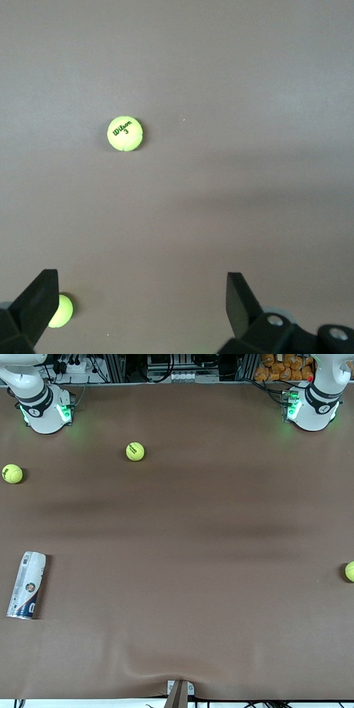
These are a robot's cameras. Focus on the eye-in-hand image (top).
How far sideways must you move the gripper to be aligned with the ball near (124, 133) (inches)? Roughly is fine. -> 2 in to the left
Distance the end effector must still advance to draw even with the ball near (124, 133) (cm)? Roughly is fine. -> 39 cm
